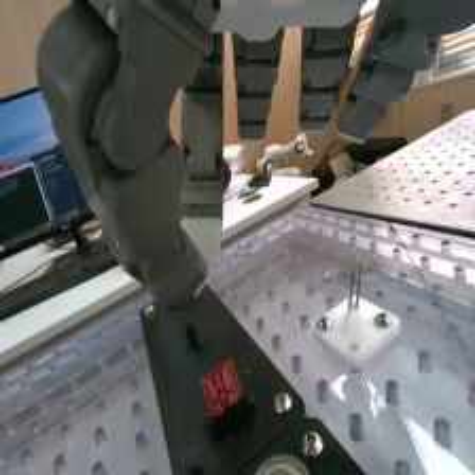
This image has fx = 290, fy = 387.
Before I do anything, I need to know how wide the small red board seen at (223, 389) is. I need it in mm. Close to 19 millimeters.
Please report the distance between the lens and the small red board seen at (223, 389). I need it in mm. Estimated at 156 millimeters.
